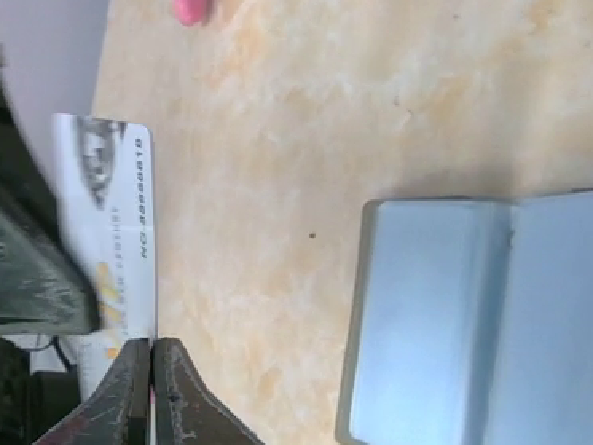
Hey, which is nearer the camera, the point at [373, 257] or the point at [128, 200]?
The point at [128, 200]
